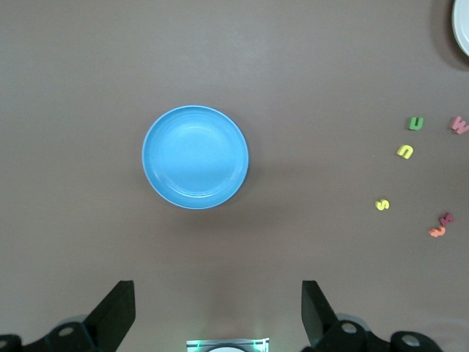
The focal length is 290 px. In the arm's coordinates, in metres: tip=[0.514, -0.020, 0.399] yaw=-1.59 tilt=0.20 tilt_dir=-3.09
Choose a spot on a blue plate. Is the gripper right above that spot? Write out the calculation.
Blue plate: at (194, 152)
Going straight down, the gripper lands at: (228, 154)
Offset right in the picture ≈ -0.064 m
Offset up in the picture ≈ 0.005 m
Picture right, in the arm's axes = (cos(yaw), sin(yaw)) = (cos(-1.59), sin(-1.59)) = (-0.019, -1.000)
Picture up, in the arm's axes = (-sin(yaw), cos(yaw)) = (1.000, -0.019)
Move = offset right × picture right + offset up × picture up = -0.064 × (-0.019, -1.000) + 0.005 × (1.000, -0.019) = (0.006, 0.064) m
New position = tip + move = (0.514, -0.020) + (0.006, 0.064) = (0.520, 0.044) m
Distance to move = √(0.006² + 0.064²) = 0.064 m
Lined up (within 0.02 m)? 0.064 ≥ 0.02, so no
